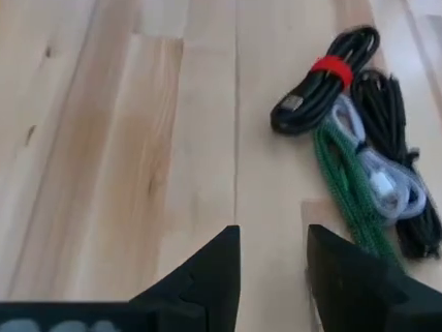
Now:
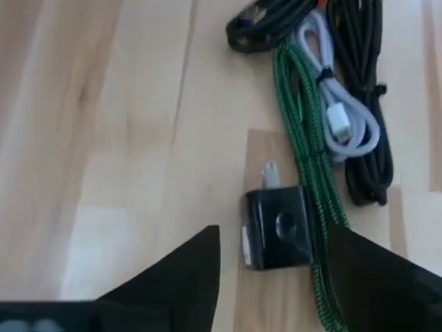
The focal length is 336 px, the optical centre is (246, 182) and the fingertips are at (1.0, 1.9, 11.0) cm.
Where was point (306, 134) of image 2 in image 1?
[354, 201]
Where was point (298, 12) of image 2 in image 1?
[330, 97]
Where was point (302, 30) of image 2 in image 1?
[333, 111]
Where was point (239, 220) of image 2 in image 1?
[308, 292]
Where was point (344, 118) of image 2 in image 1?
[387, 183]
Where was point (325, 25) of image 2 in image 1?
[352, 105]
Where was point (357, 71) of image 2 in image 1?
[389, 142]
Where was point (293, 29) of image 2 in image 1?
[327, 111]
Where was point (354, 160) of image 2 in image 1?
[405, 221]
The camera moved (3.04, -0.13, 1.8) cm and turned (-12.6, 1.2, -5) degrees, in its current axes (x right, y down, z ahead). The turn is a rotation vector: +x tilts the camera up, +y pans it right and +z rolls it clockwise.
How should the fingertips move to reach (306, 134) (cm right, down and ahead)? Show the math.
In image 1: (354, 201)
Lens distortion: small
Without the rotation = (354, 201) rotated by (12.6, -1.2, 5) degrees = (348, 136)
Disparity in x = 348 - 306 = 42 px
Pixels from centre = 348 - 246 = 102 px
Depth = (focal length · move right - pixels from centre · move ahead) / disparity = (336 · 3.04 - 102 · 1.8) / 42 = (1021.44 - 183.6) / 42 = 837.84 / 42 = 19.9 cm
Right of the camera = (x - centre x) · depth / focal length = (306 - 246) · 19.9 / 336 = 3.6 cm
Down from the camera = (y - centre y) · depth / focal length = (134 - 182) · 19.9 / 336 = -2.8 cm
Offset = (right, down, depth) - fingertips = (3.6, -2.8, 19.9) - (1.0, 1.9, 11.0) = (2.6, -4.7, 8.9) cm
Between the fingers? no
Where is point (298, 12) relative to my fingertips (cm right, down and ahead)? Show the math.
In image 1: (330, 97)
Lens distortion: small
Without the rotation = (330, 97) rotated by (12.6, -1.2, 5) degrees = (340, 21)
Disparity in x = 340 - 298 = 42 px
Pixels from centre = 340 - 246 = 94 px
Depth = (focal length · move right - pixels from centre · move ahead) / disparity = (336 · 3.04 - 94 · 1.8) / 42 = (1021.44 - 169.2) / 42 = 852.24 / 42 = 20.3 cm
Right of the camera = (x - centre x) · depth / focal length = (298 - 246) · 20.3 / 336 = 3.1 cm
Down from the camera = (y - centre y) · depth / focal length = (12 - 182) · 20.3 / 336 = -10.3 cm
Offset = (right, down, depth) - fingertips = (3.1, -10.3, 20.3) - (1.0, 1.9, 11.0) = (2.1, -12.2, 9.3) cm
Between the fingers? no
